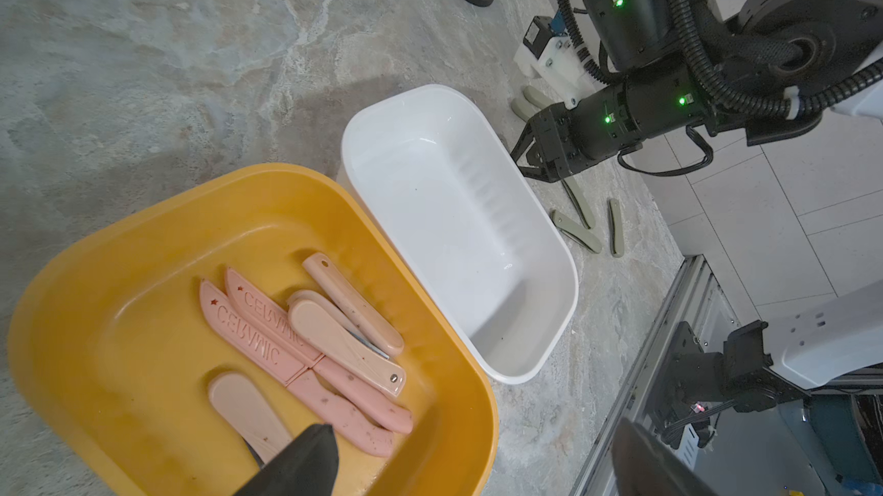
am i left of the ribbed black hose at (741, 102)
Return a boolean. True
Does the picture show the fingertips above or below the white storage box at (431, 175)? Below
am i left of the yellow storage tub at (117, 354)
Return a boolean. False
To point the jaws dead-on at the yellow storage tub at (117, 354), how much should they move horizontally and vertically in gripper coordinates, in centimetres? Left 20.1 cm, then down 5.2 cm
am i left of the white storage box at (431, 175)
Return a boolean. False
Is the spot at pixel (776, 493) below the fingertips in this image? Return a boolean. True
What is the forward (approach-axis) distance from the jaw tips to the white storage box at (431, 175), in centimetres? 27.9 cm
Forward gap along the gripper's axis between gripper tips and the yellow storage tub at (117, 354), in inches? 3.1 in
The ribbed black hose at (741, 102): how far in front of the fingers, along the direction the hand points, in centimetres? 17.8 cm
